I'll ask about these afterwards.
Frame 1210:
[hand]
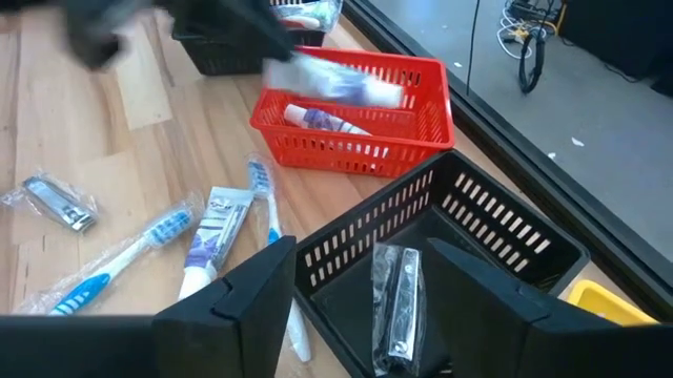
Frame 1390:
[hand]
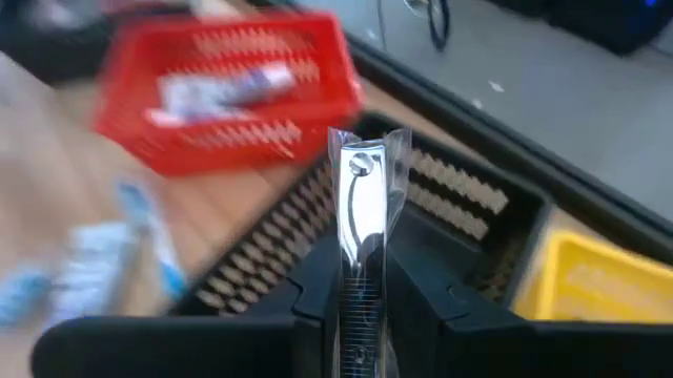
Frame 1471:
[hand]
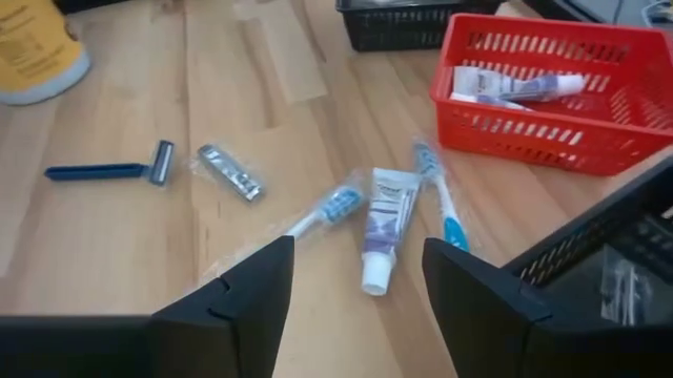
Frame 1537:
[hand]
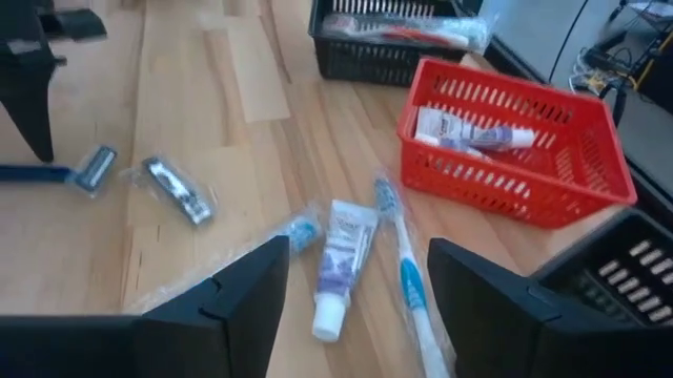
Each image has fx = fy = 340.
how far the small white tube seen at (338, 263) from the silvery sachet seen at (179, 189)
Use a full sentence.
The real-world distance between the small white tube seen at (338, 263) and the silvery sachet seen at (179, 189) is approximately 0.126m.
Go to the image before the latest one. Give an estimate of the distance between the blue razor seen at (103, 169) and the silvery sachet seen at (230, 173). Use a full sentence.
The direct distance between the blue razor seen at (103, 169) and the silvery sachet seen at (230, 173) works out to 0.117m.
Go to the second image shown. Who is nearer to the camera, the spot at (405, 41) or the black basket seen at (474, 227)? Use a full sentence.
Looking at the spot at (405, 41) and the black basket seen at (474, 227), what sits nearer the lens is the black basket seen at (474, 227).
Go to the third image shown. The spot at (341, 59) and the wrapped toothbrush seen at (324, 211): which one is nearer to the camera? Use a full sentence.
Measured from the camera, the closer of the spot at (341, 59) and the wrapped toothbrush seen at (324, 211) is the wrapped toothbrush seen at (324, 211).
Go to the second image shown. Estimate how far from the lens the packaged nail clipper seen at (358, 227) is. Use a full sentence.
The packaged nail clipper seen at (358, 227) has a depth from the camera of 0.103m.
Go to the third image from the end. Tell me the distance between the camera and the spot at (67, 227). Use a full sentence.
The distance between the lens and the spot at (67, 227) is 0.213m.
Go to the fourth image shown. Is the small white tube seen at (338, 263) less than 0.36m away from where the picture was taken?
yes
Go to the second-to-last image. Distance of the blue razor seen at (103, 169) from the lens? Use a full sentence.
The camera is separated from the blue razor seen at (103, 169) by 0.290m.
